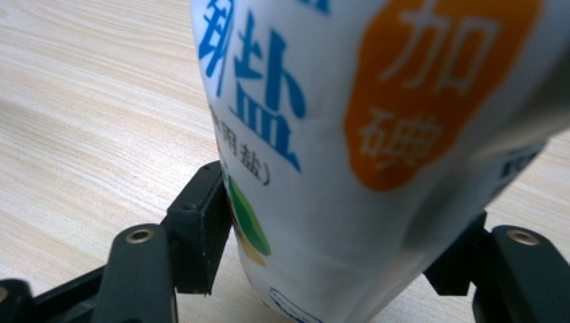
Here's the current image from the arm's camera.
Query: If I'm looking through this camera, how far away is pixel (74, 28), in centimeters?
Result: 24.3 centimeters
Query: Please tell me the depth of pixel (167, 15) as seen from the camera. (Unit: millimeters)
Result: 268 millimeters
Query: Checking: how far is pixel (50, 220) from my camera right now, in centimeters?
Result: 13.3 centimeters
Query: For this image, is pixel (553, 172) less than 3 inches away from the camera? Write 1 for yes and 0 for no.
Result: 0
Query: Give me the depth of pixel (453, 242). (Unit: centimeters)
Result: 7.1 centimeters
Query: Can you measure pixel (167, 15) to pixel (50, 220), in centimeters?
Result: 21.0 centimeters
